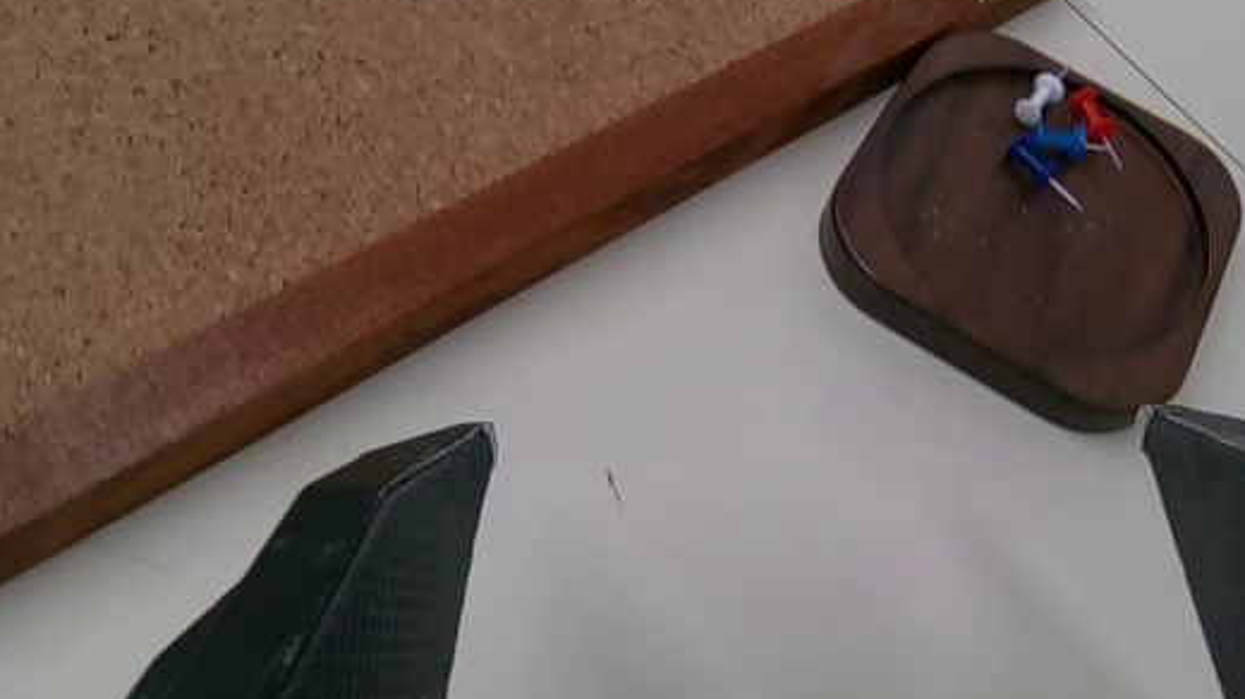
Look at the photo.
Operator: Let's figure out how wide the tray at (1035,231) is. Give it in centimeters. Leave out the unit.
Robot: 8.7
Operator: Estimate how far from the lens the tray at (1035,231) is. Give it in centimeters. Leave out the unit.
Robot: 21.5
